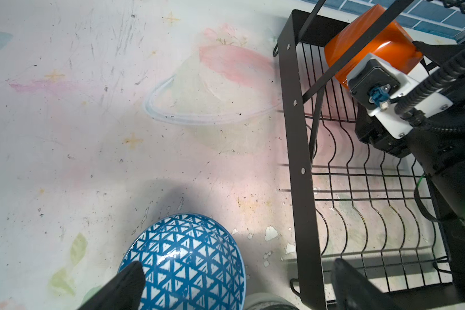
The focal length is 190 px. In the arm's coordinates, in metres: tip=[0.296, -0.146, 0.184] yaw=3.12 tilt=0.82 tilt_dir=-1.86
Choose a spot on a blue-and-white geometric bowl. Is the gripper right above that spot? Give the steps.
Blue-and-white geometric bowl: pixel (187, 251)
Spot straight below the gripper: (205, 238)
Error right in the picture: about -0.020 m
Error up in the picture: about -0.013 m
Picture right, in the arm's axes = (cos(yaw), sin(yaw)) = (cos(3.12), sin(3.12)) = (-1.000, 0.022)
Picture up, in the arm's axes = (-sin(yaw), cos(yaw)) = (-0.022, -1.000)
Move = error right * picture right + error up * picture up = -0.020 * (-1.000, 0.022) + (-0.013) * (-0.022, -1.000) = (0.020, 0.013) m
New position = tip + move = (0.296, -0.146) + (0.020, 0.013) = (0.316, -0.133) m
Distance to move = sqrt(0.020^2 + 0.013^2) = 0.024 m
Lined up (within 0.02 m)? 0.024 >= 0.02, so no
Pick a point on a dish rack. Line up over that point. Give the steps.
Dish rack: pixel (352, 193)
Spot straight below the gripper: (205, 238)
Error right in the picture: about 0.245 m
Error up in the picture: about 0.058 m
Picture right, in the arm's axes = (cos(yaw), sin(yaw)) = (cos(3.12), sin(3.12)) = (-1.000, 0.022)
Picture up, in the arm's axes = (-sin(yaw), cos(yaw)) = (-0.022, -1.000)
Move = error right * picture right + error up * picture up = 0.245 * (-1.000, 0.022) + 0.058 * (-0.022, -1.000) = (-0.246, -0.053) m
New position = tip + move = (0.296, -0.146) + (-0.246, -0.053) = (0.050, -0.199) m
Distance to move = sqrt((-0.246)^2 + (-0.053)^2) = 0.252 m
Already lined up (within 0.02 m)? 0.252 >= 0.02, so no
